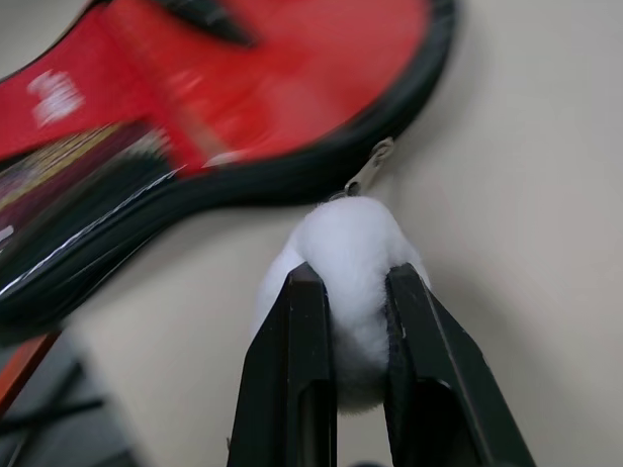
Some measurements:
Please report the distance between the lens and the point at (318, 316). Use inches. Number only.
2.7
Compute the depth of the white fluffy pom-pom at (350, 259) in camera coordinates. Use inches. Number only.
3.1
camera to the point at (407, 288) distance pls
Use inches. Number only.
2.9
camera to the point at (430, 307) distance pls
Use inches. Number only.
2.7
